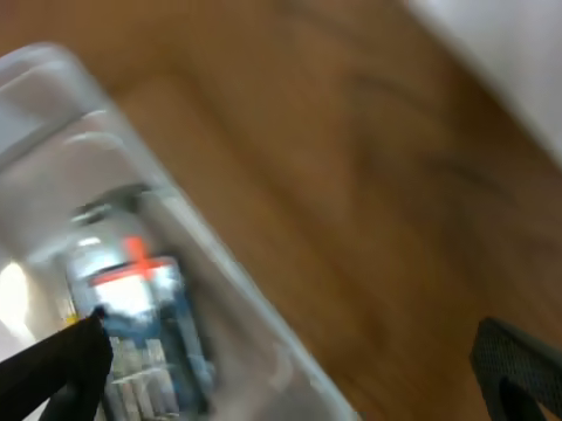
What's the spacing between the jaw tips and the container at (29, 145)?
~30.3 cm.

